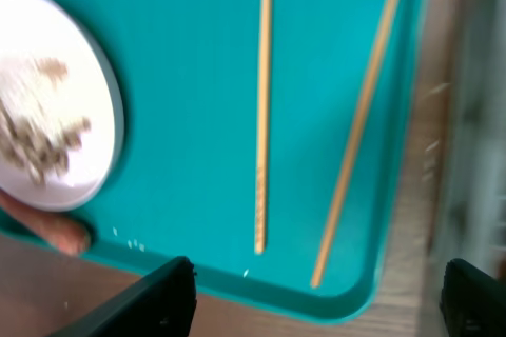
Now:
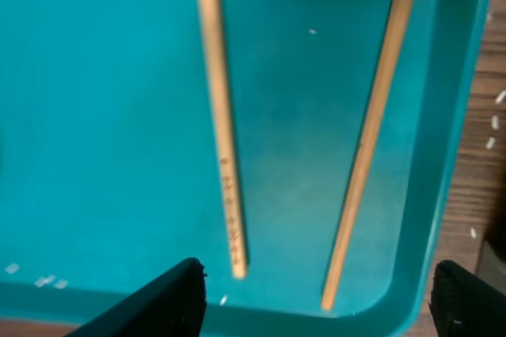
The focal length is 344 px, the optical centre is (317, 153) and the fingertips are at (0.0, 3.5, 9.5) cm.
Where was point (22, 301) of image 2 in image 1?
[115, 254]
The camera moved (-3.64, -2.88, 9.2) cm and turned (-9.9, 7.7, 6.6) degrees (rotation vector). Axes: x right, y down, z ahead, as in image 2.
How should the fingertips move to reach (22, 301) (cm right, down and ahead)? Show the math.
Same point in image 1: (115, 254)
Lens distortion: small
Without the rotation = (115, 254) rotated by (9.9, -7.7, -6.6) degrees = (68, 224)
Parallax in y = 224 - 301 = -77 px
Pixels from centre = 224 - 153 = 71 px
Depth = (focal length * move down - pixels from centre * move ahead) / parallax = (344 * (-2.88) - 71 * 9.2) / (-77) = (-990.72 - 653.2) / (-77) = -1643.92 / (-77) = 21.3 cm
Right of the camera ≈ -18.5 cm
Down from the camera ≈ 9.3 cm
From the fingertips = (right, down, depth) - fingertips = (-18.5, 9.3, 21.3) - (0.0, 3.5, 9.5) = (-18.5, 5.8, 11.8) cm
Is that point where the fingertips would close? no
